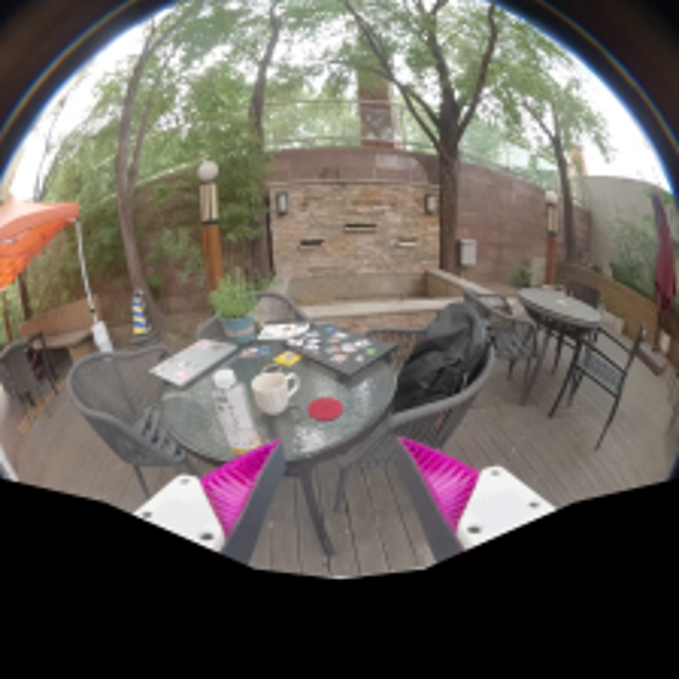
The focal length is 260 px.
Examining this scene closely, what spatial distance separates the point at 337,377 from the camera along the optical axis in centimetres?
78.8

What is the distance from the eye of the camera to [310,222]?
3.270 metres

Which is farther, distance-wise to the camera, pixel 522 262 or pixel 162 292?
pixel 522 262

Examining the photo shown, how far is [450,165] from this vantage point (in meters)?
2.981

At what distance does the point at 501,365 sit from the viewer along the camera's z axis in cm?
208.1

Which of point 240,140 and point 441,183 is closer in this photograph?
point 240,140

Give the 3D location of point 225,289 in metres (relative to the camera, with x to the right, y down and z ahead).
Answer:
(-0.460, -0.193, 0.975)

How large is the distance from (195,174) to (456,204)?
3579 millimetres

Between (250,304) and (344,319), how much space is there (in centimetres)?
169.1

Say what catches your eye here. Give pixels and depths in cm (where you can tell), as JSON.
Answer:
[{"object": "white ceramic mug", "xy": [274, 389], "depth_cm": 59.8}, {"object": "wooden deck boards", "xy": [92, 456]}, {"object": "potted green plant", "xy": [234, 298], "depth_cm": 97.5}, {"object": "round glass-top patio table", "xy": [359, 395]}]

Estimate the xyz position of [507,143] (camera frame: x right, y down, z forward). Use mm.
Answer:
(2929, -3412, 2883)

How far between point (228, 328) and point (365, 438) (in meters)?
0.702

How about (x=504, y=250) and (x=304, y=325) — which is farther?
(x=504, y=250)

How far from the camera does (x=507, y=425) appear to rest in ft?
4.647

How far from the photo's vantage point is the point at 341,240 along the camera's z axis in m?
3.446

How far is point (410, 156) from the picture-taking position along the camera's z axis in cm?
303.6

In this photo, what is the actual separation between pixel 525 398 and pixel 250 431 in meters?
1.894

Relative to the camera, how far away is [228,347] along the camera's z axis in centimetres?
95.8
